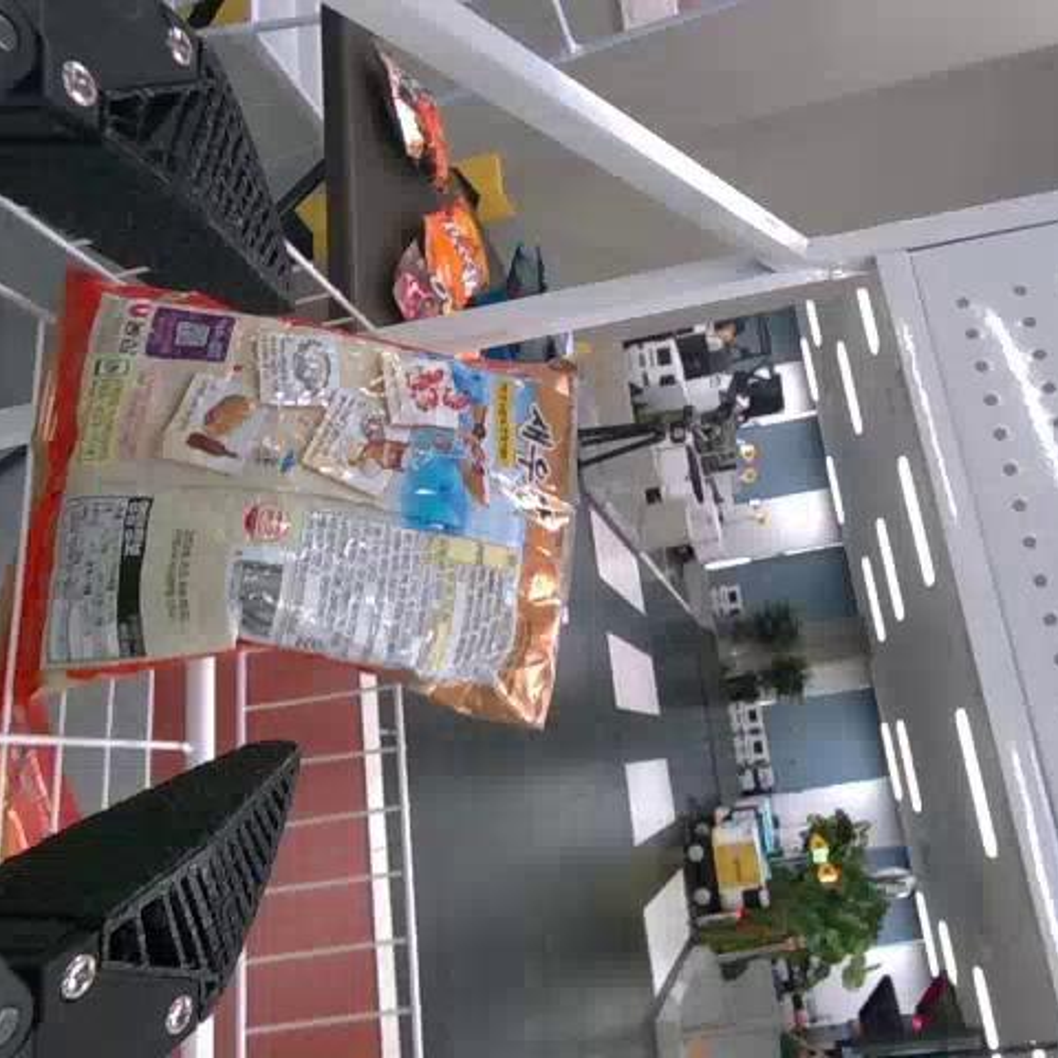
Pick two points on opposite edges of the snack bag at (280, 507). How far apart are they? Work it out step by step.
Actual size ≈ 20.4 cm
Edges: (35, 485), (569, 534)
Apparent size = √((569 - 35)² + (534 - 485)²) = 536 px
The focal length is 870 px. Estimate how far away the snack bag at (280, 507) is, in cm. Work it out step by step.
Distance = focal length × actual size / apparent size = 870 × 20.4 / 536 = 33.1 cm
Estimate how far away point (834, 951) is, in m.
6.682
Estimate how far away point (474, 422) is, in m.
0.368
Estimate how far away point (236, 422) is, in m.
0.327
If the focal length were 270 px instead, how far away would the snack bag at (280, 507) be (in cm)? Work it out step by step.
Distance = focal length × actual size / apparent size = 270 × 20.4 / 536 = 10.3 cm
